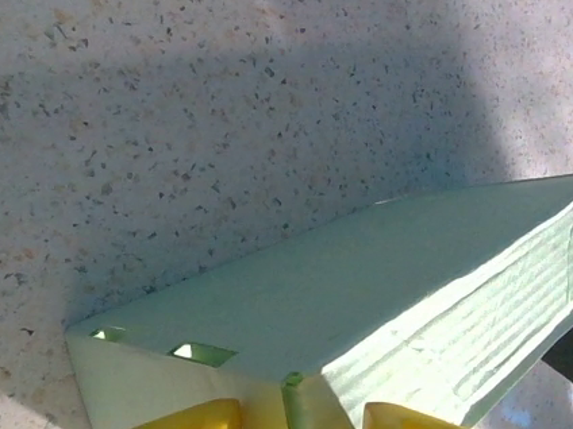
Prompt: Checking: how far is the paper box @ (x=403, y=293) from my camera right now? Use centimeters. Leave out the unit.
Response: 11.4

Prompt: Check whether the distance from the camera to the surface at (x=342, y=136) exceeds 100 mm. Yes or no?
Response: yes

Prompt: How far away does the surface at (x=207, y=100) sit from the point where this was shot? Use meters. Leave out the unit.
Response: 0.193

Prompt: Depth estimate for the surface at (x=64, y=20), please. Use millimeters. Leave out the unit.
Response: 160

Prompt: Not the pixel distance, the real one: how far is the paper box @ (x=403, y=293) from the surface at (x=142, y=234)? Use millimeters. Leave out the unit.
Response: 94

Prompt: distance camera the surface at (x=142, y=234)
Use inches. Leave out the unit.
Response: 6.8

